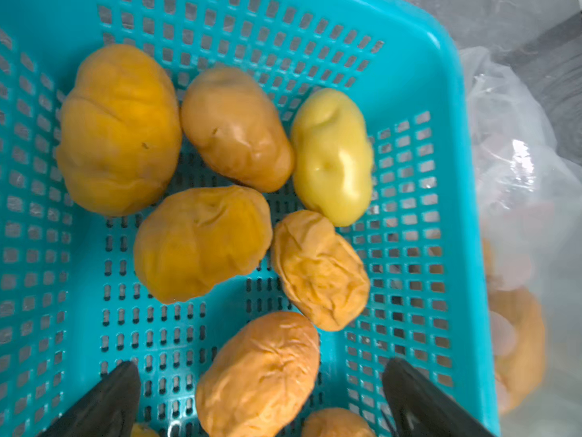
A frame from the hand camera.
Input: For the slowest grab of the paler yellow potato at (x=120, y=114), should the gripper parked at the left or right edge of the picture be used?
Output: right
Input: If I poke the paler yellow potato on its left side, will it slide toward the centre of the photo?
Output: yes
